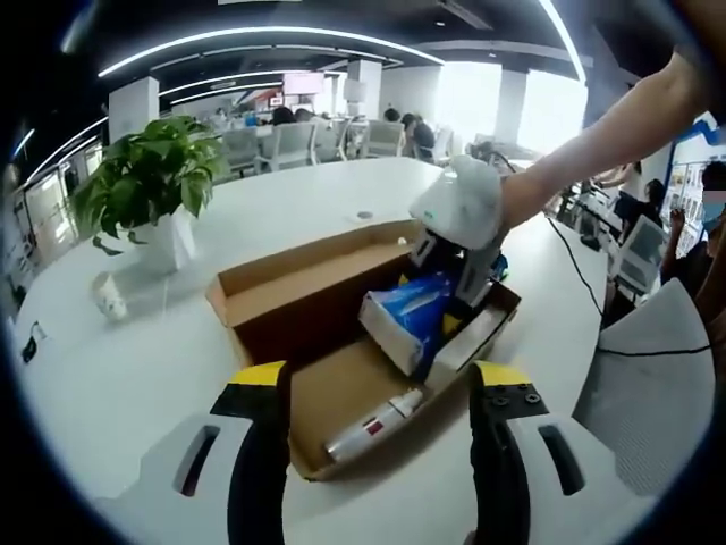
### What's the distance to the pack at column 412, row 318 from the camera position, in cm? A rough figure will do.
23

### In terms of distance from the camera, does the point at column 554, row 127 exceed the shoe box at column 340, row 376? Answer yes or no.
yes

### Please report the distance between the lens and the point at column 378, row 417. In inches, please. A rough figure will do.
8

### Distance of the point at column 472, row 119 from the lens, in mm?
4179

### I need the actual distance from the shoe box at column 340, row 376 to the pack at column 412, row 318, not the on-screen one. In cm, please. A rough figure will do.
11

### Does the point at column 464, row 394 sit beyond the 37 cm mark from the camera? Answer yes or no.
no

